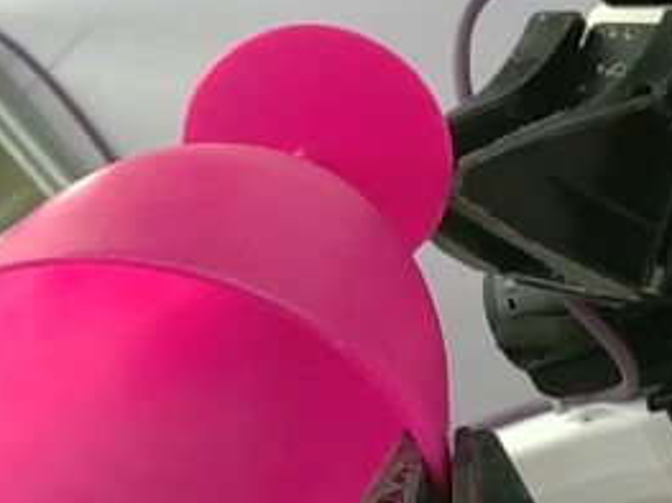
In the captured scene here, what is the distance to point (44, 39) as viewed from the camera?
929 mm

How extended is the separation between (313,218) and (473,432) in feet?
0.134

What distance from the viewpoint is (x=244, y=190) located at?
15.4cm

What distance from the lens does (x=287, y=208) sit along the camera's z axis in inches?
5.99

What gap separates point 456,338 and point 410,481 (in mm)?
747

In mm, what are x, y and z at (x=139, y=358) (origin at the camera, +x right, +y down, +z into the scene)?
(-32, 18, 170)

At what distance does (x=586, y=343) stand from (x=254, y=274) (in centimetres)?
32.6

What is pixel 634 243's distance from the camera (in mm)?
312

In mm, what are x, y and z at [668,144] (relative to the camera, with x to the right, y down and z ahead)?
(107, -35, 315)

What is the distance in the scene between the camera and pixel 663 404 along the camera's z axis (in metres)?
0.417

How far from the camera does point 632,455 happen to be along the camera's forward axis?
17.21 inches

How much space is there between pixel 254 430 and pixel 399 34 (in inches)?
25.71

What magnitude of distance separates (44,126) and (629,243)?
739 mm

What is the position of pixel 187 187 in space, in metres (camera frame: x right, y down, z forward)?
(-0.021, -0.009, 0.153)

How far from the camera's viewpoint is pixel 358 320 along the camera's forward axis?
0.134m

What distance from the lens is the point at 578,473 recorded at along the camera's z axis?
45.8 cm

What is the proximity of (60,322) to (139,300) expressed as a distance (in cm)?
1.3

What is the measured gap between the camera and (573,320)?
0.424 meters
